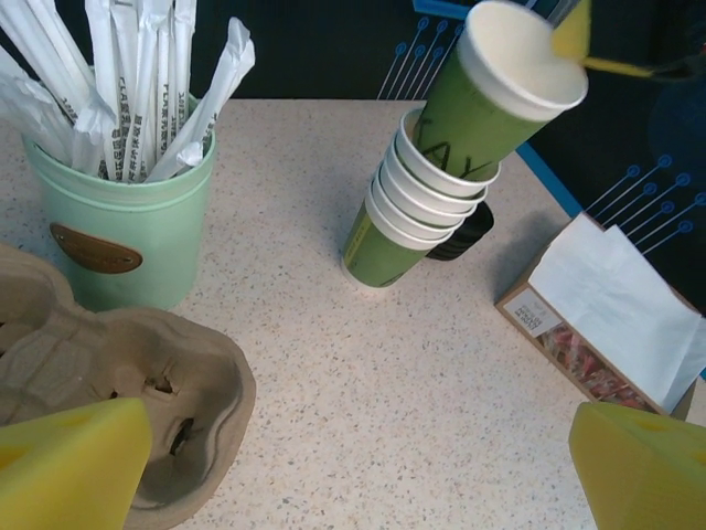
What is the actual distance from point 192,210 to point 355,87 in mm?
428

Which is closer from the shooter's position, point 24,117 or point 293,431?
point 24,117

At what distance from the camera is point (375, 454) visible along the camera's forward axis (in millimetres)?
357

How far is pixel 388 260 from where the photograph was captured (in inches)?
15.52

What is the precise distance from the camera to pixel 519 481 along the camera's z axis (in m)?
0.390

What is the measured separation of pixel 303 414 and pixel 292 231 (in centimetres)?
19.2

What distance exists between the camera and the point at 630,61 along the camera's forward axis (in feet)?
0.799

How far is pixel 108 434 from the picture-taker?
0.261 feet

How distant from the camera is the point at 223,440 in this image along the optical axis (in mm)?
232

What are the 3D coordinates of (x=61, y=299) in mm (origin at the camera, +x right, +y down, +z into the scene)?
(-162, 20, 236)

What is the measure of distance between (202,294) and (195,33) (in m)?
0.288

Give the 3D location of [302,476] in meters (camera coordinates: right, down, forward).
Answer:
(-0.038, 0.162, 0.327)

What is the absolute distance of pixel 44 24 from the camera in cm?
22.8

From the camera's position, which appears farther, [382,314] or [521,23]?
[382,314]

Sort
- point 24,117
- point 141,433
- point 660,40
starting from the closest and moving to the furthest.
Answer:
point 141,433, point 24,117, point 660,40

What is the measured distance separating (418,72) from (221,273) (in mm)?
462

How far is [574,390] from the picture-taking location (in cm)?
47.9

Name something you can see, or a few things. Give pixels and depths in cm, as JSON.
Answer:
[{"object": "cardboard carrier", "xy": [134, 366], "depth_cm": 26.8}]
